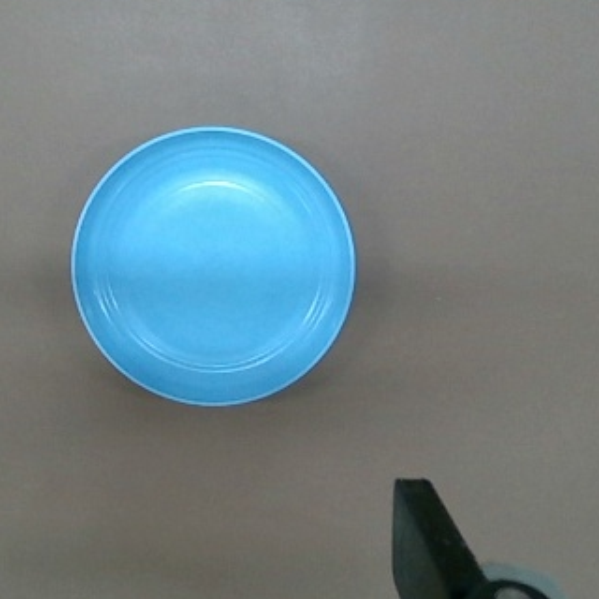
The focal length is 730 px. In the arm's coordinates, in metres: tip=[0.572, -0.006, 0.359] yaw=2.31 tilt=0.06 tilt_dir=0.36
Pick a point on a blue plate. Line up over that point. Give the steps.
Blue plate: pixel (214, 244)
Going straight down, the gripper lands at: (224, 232)
Gap right in the picture ≈ -0.007 m
Gap up in the picture ≈ -0.008 m
Picture right, in the arm's axes = (cos(yaw), sin(yaw)) = (cos(2.31), sin(2.31)) = (-0.674, 0.739)
Picture up, in the arm's axes = (-sin(yaw), cos(yaw)) = (-0.739, -0.674)
Move = gap right × picture right + gap up × picture up = -0.007 × (-0.674, 0.739) + (-0.008) × (-0.739, -0.674) = (0.011, 0.000) m
New position = tip + move = (0.572, -0.006) + (0.011, 0.000) = (0.583, -0.006) m
Distance to move = √(0.011² + 0.000²) = 0.011 m
Lined up already (within 0.02 m)? 0.011 < 0.02, so yes
